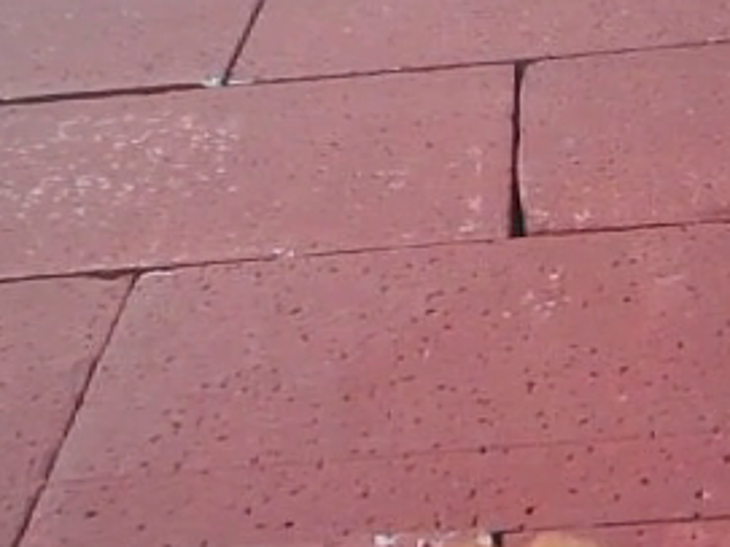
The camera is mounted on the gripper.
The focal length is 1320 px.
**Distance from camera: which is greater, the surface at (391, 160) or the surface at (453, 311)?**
the surface at (391, 160)

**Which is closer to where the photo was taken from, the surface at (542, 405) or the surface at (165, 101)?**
the surface at (542, 405)

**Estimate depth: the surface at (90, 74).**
52.8 centimeters

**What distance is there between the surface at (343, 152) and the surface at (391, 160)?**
1.8 centimeters

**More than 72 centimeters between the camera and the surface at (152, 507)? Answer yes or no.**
no

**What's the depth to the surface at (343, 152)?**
44.7 centimeters

